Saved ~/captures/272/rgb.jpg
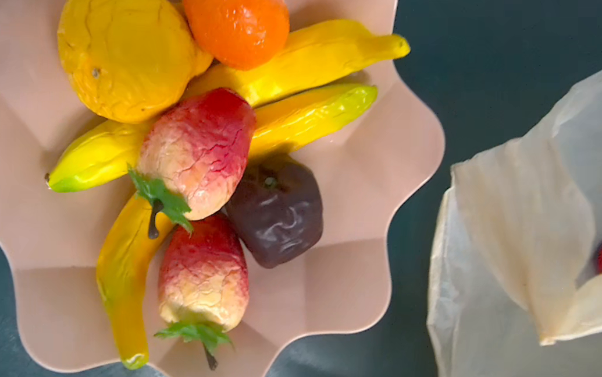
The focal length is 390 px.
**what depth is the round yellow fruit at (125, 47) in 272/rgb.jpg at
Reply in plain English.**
16 cm or so.

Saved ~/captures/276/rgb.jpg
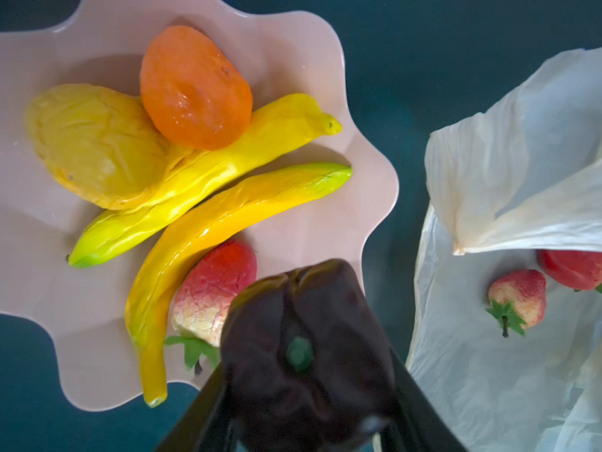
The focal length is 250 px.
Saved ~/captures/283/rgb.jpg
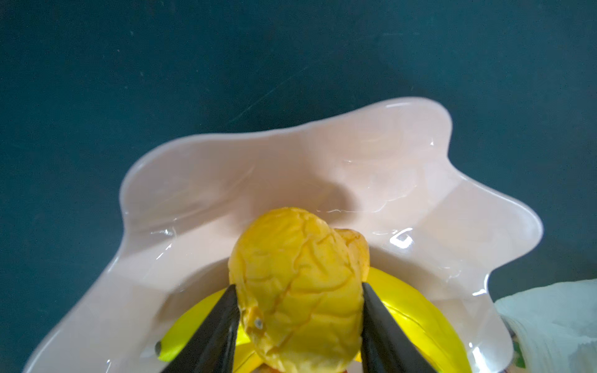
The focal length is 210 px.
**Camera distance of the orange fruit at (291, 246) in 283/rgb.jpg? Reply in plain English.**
Close to 8 cm.

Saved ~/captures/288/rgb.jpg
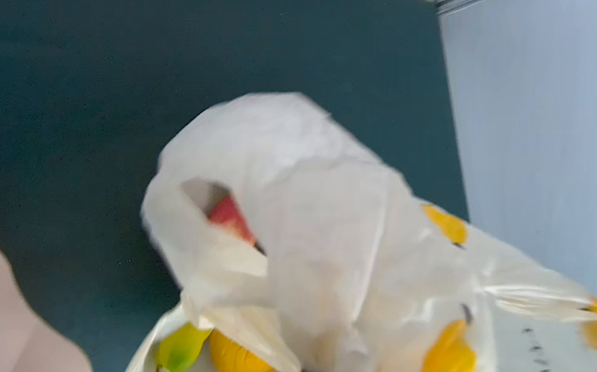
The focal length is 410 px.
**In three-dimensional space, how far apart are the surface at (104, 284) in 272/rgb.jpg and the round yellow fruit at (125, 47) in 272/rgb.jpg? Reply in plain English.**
Estimated: 10 cm.

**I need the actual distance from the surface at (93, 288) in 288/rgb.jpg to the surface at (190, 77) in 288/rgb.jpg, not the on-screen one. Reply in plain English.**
roughly 19 cm

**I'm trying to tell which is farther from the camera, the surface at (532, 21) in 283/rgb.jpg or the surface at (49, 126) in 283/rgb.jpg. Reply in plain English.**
Looks like the surface at (532, 21) in 283/rgb.jpg.

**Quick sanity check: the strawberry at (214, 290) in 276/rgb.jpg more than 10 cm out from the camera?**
Yes

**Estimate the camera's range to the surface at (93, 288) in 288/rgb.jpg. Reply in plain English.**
Approximately 35 cm.

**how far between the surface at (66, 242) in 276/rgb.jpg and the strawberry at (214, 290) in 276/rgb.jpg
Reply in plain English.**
10 cm or so.

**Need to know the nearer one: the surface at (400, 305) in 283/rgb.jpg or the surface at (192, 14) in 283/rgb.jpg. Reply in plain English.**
The closer one is the surface at (192, 14) in 283/rgb.jpg.

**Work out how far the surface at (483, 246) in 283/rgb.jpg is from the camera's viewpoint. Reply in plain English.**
Approximately 13 cm.

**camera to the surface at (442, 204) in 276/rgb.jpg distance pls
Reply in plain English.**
Around 15 cm.

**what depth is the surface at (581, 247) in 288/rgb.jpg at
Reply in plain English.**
The camera is 66 cm from the surface at (581, 247) in 288/rgb.jpg.

